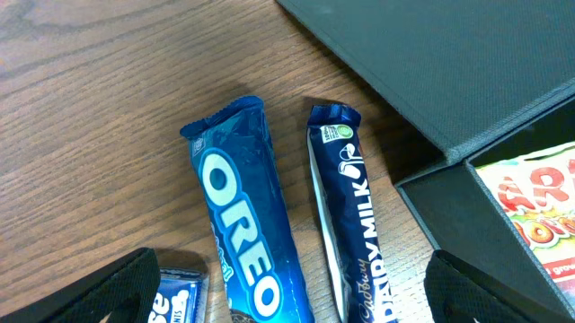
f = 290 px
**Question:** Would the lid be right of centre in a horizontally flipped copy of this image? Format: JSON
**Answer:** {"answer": "no"}

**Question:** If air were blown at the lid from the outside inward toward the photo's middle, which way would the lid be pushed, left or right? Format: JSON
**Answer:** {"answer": "left"}

